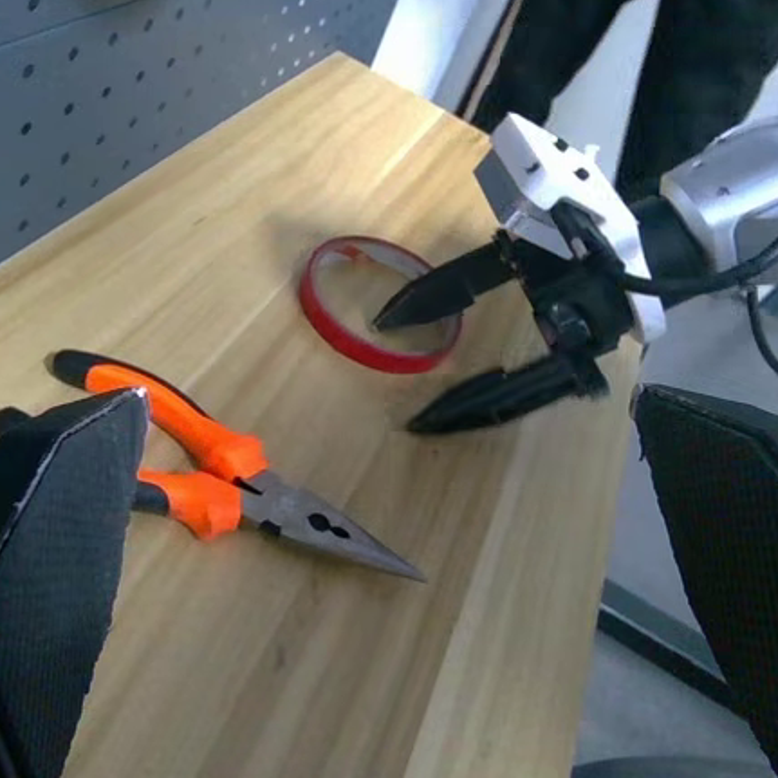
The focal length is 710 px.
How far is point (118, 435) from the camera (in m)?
0.093
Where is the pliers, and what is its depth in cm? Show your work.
Location: (231, 490)
Edge pixels: (196, 534), (256, 440)
Size in pixels = sqrt((256 - 196)^2 + (534 - 440)^2) = 112 px
True size: about 4.2 cm
Distance = focal length * true size / size in pixels = 710 * 4.2 / 112 = 26.6 cm
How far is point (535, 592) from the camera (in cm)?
27.5
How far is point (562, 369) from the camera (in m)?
0.291
